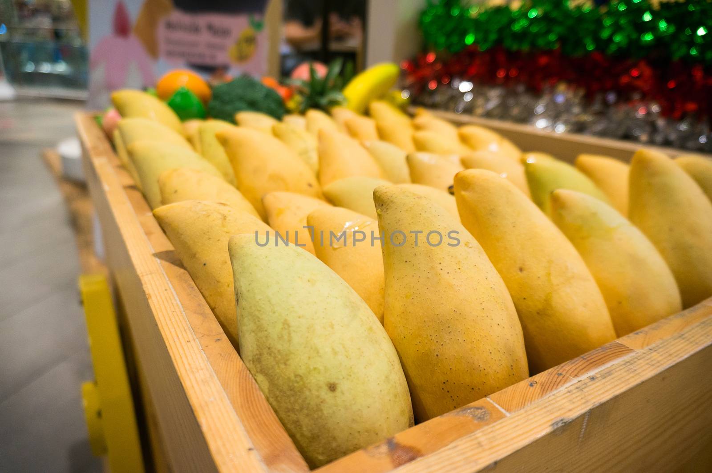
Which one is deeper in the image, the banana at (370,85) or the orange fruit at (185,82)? banana
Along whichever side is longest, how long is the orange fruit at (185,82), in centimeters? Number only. 8.5
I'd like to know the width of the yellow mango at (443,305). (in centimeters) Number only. 9.0
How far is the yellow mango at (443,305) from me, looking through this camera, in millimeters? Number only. 378
